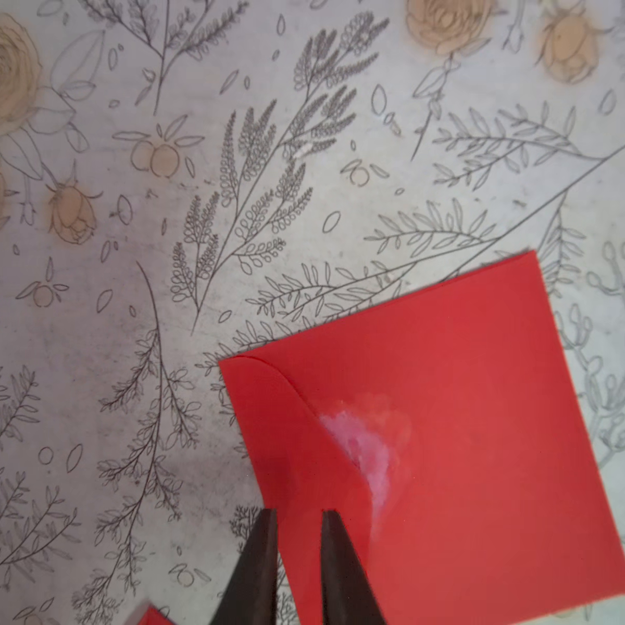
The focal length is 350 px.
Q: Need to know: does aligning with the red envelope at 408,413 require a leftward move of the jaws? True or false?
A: false
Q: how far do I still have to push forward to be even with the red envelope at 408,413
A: That'd be 27 millimeters.
